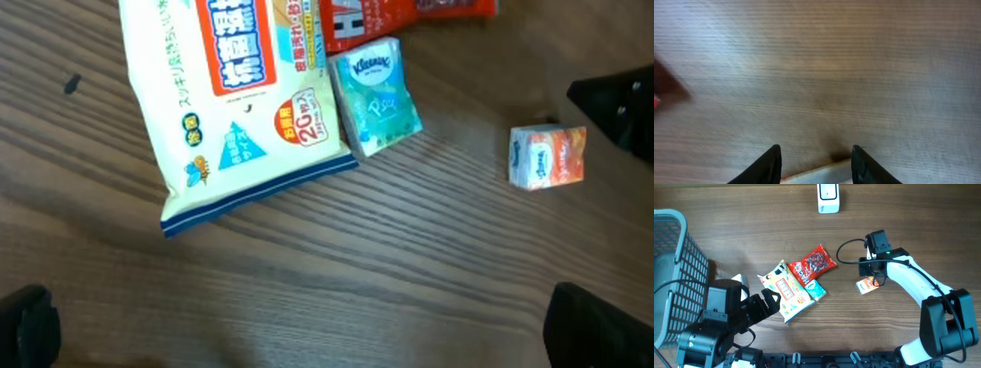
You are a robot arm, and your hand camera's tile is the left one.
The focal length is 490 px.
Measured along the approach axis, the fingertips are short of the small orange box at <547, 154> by 12 inches.
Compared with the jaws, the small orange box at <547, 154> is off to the right.
